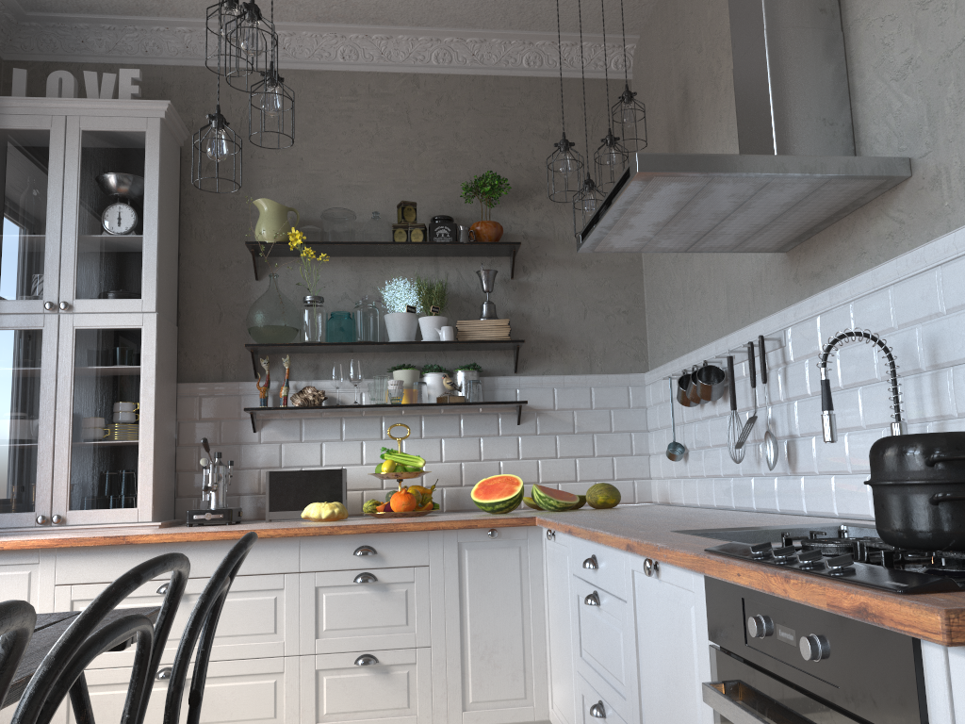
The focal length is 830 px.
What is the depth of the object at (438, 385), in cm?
411.4
